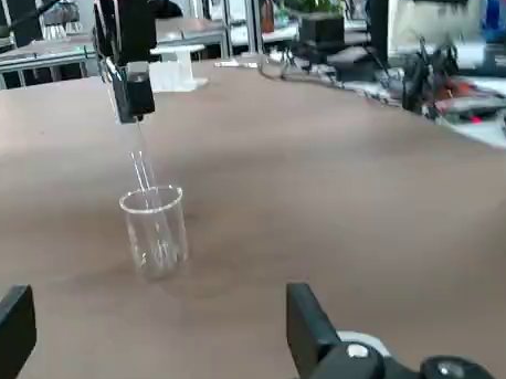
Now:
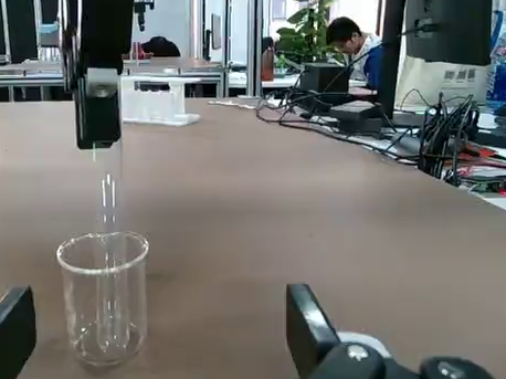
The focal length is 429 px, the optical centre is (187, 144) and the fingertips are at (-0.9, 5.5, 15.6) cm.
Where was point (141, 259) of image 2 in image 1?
[178, 202]
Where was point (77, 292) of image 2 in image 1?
[137, 228]
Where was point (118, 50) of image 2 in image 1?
[147, 46]
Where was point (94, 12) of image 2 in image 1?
[127, 23]
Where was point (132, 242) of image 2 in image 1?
[168, 191]
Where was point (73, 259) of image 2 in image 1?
[129, 207]
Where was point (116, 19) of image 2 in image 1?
[144, 25]
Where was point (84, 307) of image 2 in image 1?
[141, 241]
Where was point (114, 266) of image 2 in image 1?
[160, 207]
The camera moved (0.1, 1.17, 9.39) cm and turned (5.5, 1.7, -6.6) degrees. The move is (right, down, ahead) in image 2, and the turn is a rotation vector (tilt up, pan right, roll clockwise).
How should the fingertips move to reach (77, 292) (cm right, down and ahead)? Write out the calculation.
Match in image 1: (137, 228)
Lens distortion: small
With the camera's turn undone = (137, 228) rotated by (-5.5, -1.7, 6.6) degrees = (111, 265)
Disparity in x = 111 - 77 = 34 px
Pixels from centre = 111 - 187 = -76 px
Depth = (focal length * move right - pixels from centre * move ahead) / disparity = (429 * 0.1 - (-76) * 9.39) / 34 = (42.9 - (-713.64)) / 34 = 756.54 / 34 = 22.3 cm
Right of the camera = (x - centre x) * depth / focal length = (77 - 187) * 22.3 / 429 = -5.7 cm
Down from the camera = (y - centre y) * depth / focal length = (292 - 144) * 22.3 / 429 = 7.7 cm
From the fingertips = (right, down, depth) - fingertips = (-5.7, 7.7, 22.3) - (-0.9, 5.5, 15.6) = (-4.8, 2.2, 6.7) cm
Between the fingers? no
